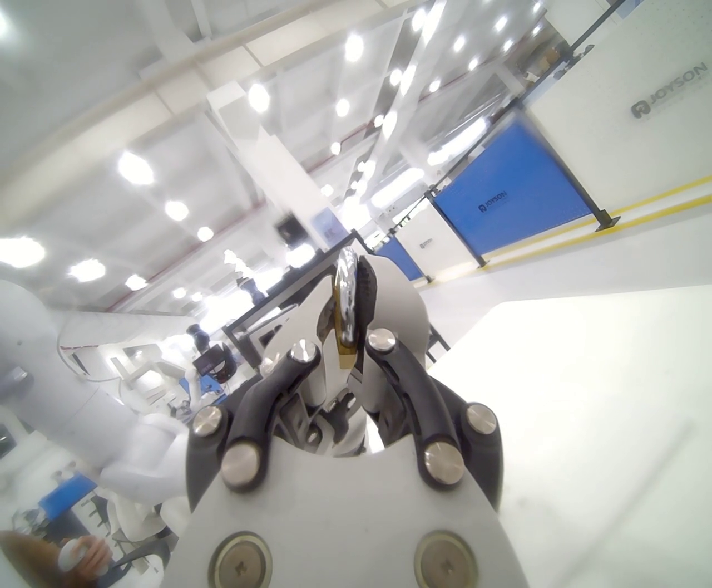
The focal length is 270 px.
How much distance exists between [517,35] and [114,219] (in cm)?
863.3

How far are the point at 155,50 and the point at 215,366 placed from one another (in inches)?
145.58

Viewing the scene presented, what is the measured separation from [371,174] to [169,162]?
13.627 ft

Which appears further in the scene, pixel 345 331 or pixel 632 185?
pixel 632 185

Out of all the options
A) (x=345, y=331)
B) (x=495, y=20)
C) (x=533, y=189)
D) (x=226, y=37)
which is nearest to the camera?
(x=345, y=331)

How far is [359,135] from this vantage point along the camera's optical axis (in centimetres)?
579.0

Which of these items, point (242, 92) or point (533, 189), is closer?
point (533, 189)

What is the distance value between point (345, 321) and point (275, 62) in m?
4.475

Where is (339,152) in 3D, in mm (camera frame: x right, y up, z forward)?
(-312, 2820, 5885)

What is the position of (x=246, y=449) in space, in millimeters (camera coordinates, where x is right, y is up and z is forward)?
(-26, -41, 63)

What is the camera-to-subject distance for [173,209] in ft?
14.953

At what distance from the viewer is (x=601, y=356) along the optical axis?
34.2cm

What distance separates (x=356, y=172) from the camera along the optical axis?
21.768 ft

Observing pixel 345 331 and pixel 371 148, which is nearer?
pixel 345 331

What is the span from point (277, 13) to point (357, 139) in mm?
2802

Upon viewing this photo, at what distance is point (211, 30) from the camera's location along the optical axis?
3.119m

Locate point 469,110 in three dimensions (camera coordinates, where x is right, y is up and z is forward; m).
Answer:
(2.879, 4.225, 6.503)

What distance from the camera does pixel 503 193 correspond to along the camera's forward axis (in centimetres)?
245.7

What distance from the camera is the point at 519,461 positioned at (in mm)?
301

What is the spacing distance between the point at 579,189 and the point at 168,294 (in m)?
7.279

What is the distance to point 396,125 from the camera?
5.754m

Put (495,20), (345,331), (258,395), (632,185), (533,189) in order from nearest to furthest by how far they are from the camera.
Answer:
(258,395)
(345,331)
(632,185)
(533,189)
(495,20)

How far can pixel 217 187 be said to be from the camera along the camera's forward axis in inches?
189.69
